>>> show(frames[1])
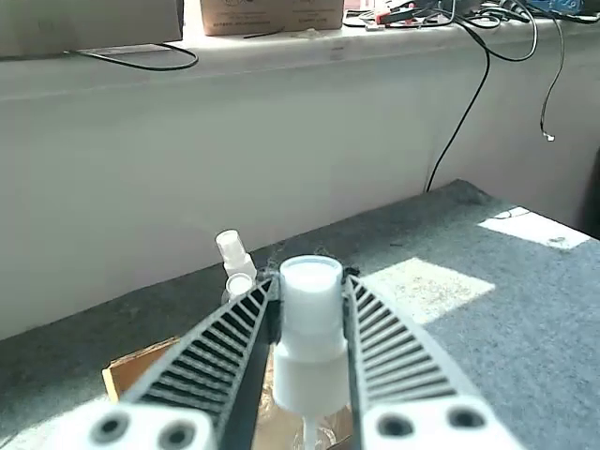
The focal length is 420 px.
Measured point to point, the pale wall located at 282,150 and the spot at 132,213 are nineteen centimetres apart.
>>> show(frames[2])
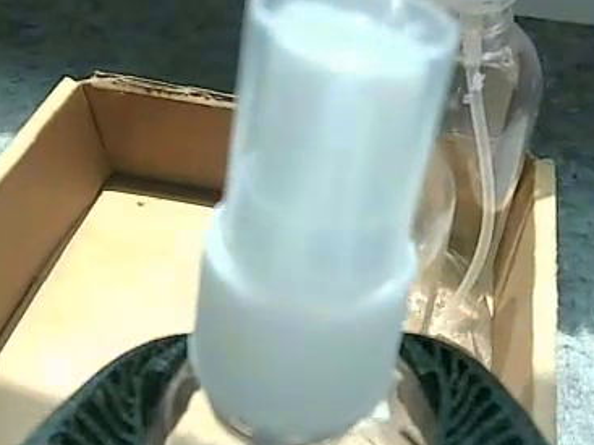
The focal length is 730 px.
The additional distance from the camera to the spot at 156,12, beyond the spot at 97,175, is eight centimetres.
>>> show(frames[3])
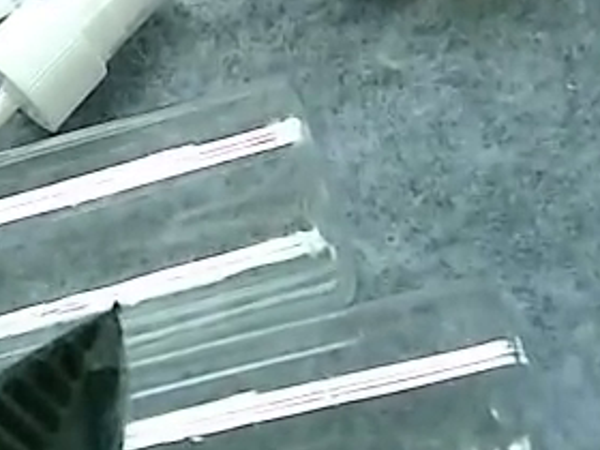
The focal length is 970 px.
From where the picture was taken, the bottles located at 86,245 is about nineteen centimetres away.
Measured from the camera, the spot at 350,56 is twenty centimetres away.
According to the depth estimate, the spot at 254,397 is eighteen centimetres from the camera.
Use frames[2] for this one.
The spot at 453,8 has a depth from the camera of fourteen centimetres.
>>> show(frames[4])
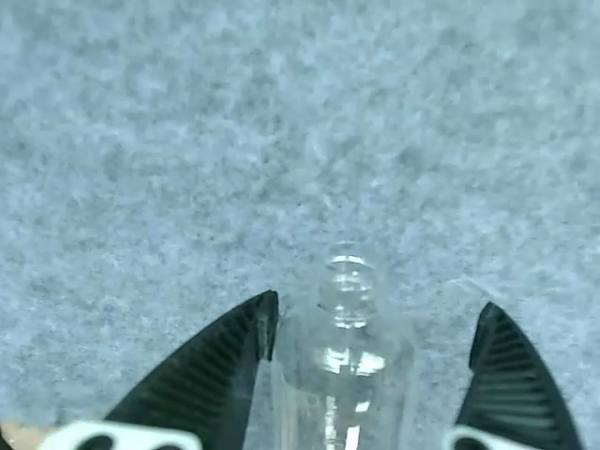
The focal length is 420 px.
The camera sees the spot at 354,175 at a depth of twelve centimetres.
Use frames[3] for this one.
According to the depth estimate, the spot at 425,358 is eighteen centimetres from the camera.
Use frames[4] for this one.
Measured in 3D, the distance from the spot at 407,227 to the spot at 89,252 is ten centimetres.
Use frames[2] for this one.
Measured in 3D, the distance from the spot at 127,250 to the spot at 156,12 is fourteen centimetres.
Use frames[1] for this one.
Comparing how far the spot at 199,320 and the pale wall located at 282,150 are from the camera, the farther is the pale wall located at 282,150.
